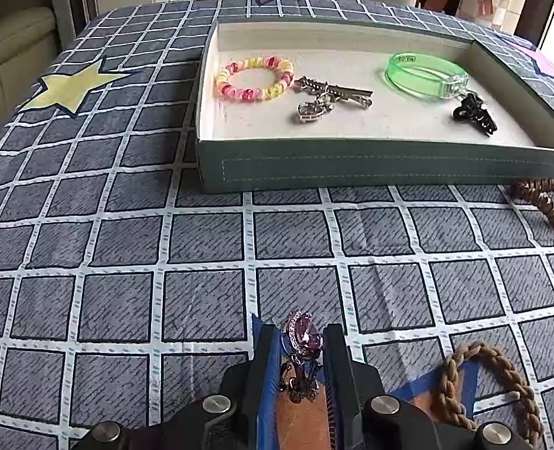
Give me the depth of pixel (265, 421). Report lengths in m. 0.076 m
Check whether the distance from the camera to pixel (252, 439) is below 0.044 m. no
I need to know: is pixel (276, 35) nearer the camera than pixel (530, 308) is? no
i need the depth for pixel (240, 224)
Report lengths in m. 0.187 m
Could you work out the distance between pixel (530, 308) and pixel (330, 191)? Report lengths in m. 0.132 m
